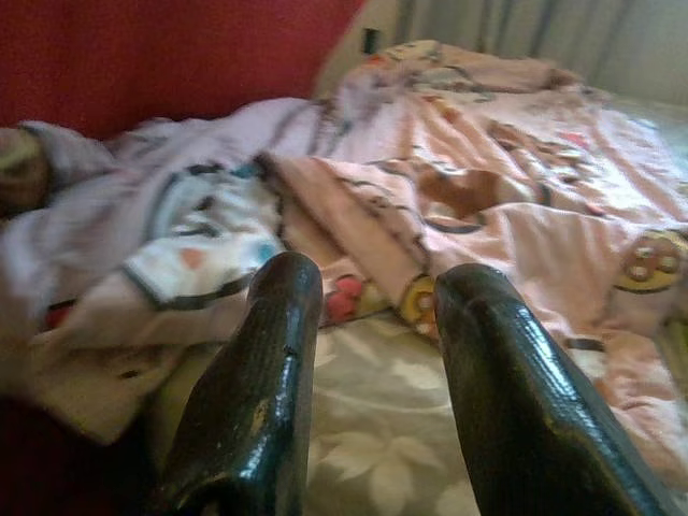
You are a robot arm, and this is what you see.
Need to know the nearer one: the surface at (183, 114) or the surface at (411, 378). The surface at (411, 378)
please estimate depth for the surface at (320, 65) Around 752 mm
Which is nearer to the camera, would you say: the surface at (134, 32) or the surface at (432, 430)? The surface at (432, 430)
